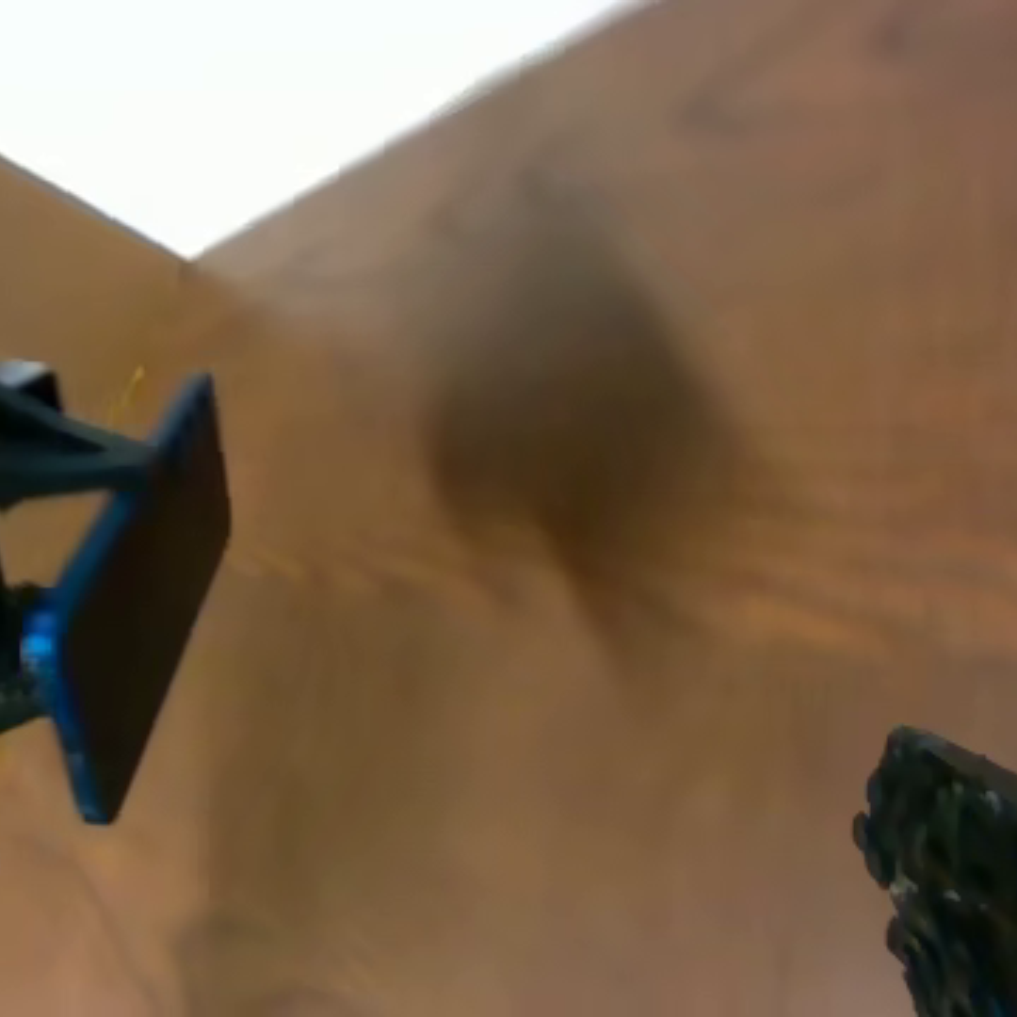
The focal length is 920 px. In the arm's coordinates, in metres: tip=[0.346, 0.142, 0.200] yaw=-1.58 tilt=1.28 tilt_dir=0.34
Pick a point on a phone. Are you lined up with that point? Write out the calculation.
Phone: pixel (145, 637)
Where the gripper would land if lowered straight down: right of the picture
Error right in the picture ≈ -0.157 m
Error up in the picture ≈ 0.113 m
Picture right, in the arm's axes = (cos(yaw), sin(yaw)) = (cos(-1.58), sin(-1.58)) = (-0.009, -1.000)
Picture up, in the arm's axes = (-sin(yaw), cos(yaw)) = (1.000, -0.009)
Move = error right × picture right + error up × picture up = -0.157 × (-0.009, -1.000) + 0.113 × (1.000, -0.009) = (0.114, 0.156) m
New position = tip + move = (0.346, 0.142) + (0.114, 0.156) = (0.460, 0.298) m
Distance to move = √(0.114² + 0.156²) = 0.193 m
Lined up (within 0.02 m)? 0.193 ≥ 0.02, so no
